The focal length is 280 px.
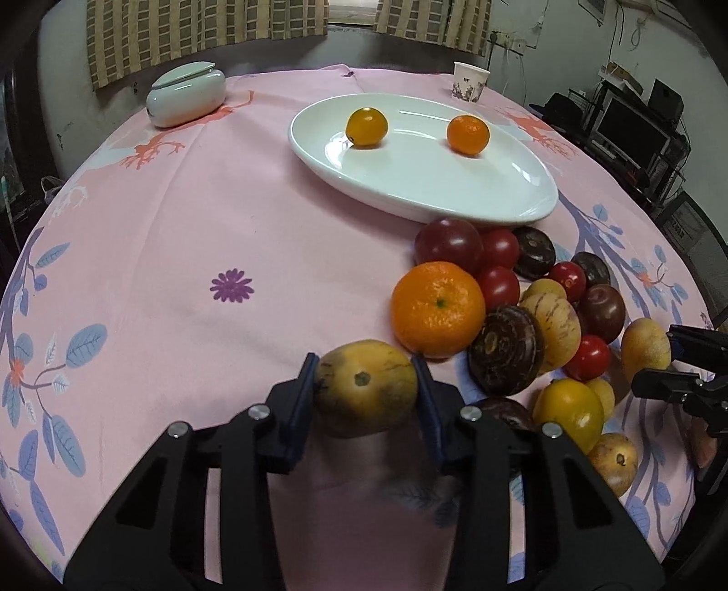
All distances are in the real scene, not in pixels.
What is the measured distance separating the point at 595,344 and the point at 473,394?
83 mm

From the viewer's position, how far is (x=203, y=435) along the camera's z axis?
6.9cm

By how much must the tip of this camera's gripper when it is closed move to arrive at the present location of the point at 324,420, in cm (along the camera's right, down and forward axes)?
(-1.5, 1.6, -3.1)

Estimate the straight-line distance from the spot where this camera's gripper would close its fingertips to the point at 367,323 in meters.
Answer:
0.021

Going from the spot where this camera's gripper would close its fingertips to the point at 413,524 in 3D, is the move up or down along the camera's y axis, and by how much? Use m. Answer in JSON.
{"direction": "down", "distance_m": 0.062}

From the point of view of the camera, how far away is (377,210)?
0.194 metres

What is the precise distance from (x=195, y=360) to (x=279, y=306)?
0.174 ft

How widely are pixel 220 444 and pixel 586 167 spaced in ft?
1.840

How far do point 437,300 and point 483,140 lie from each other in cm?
22.6

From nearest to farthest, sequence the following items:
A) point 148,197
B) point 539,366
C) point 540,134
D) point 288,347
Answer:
point 539,366 → point 288,347 → point 148,197 → point 540,134

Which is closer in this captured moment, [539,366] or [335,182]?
[539,366]

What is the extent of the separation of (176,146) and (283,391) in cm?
32.4

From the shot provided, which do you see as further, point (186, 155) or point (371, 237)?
point (186, 155)

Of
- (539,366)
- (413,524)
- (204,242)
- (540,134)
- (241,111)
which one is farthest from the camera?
(540,134)

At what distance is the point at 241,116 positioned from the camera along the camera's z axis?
293 mm

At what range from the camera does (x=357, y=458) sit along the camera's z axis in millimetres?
101

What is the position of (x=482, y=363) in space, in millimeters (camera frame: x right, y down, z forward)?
(54, 34, 114)

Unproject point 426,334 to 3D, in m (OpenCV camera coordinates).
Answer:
(0.026, 0.019, 0.114)

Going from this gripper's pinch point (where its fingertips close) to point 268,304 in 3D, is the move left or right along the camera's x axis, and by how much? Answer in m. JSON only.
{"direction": "left", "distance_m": 0.050}

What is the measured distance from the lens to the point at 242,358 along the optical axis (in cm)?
12.2

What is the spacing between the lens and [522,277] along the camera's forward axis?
0.171m

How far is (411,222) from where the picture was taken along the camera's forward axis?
0.191m

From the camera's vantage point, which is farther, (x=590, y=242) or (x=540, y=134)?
(x=540, y=134)

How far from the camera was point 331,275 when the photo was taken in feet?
0.517

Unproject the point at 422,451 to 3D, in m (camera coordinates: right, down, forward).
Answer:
(0.025, 0.070, 0.104)

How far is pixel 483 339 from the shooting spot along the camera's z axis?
118mm

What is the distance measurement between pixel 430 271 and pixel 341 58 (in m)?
1.105
